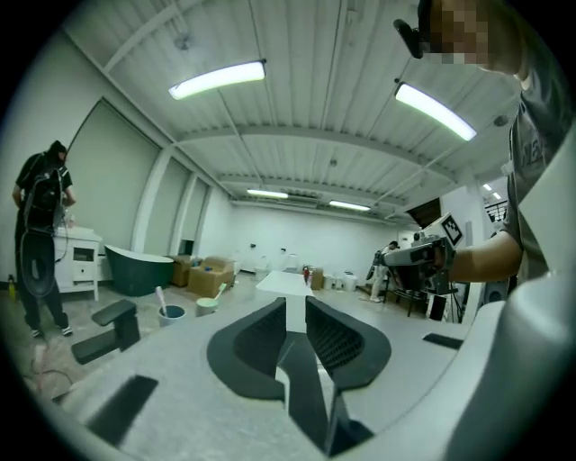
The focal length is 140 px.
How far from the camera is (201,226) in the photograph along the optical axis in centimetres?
346.5

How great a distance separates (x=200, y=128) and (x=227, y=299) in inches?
124.69

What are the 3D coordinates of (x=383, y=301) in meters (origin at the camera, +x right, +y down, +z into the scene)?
(2.341, 1.815, 2.894)

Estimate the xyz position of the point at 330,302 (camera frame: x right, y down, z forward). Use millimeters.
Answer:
(890, 1696, 2916)

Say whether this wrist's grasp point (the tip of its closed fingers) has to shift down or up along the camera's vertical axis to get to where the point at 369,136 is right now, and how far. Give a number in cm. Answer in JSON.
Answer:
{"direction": "up", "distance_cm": 148.6}

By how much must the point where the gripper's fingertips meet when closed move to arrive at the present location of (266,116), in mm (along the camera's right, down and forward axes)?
(-389, -1737, 1534)

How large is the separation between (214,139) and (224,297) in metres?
2.88

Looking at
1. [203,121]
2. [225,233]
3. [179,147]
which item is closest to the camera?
[203,121]

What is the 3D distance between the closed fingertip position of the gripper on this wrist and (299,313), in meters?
1.71

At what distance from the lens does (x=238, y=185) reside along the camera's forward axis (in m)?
4.12

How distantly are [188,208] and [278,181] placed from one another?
2493 mm

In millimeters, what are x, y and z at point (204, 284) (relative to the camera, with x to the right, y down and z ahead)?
(-1566, 952, 2092)

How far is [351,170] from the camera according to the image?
2.67m

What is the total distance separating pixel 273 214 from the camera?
4940 millimetres

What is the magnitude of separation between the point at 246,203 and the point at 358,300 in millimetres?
4707

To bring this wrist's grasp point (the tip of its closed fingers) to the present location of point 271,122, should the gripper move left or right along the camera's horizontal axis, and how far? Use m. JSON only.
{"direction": "left", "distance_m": 0.332}

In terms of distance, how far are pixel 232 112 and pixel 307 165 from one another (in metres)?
1.76

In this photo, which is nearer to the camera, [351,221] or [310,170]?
[310,170]

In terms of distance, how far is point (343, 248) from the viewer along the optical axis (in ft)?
15.53

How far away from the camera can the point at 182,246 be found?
3171 mm

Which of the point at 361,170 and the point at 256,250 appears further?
the point at 256,250

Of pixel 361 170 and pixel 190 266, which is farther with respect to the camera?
pixel 361 170

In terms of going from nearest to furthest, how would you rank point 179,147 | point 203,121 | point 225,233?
1. point 203,121
2. point 179,147
3. point 225,233

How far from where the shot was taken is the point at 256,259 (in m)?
4.72

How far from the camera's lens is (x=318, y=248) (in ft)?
15.59

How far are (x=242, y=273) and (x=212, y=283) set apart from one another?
253.2 centimetres

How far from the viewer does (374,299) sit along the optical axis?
3030 millimetres
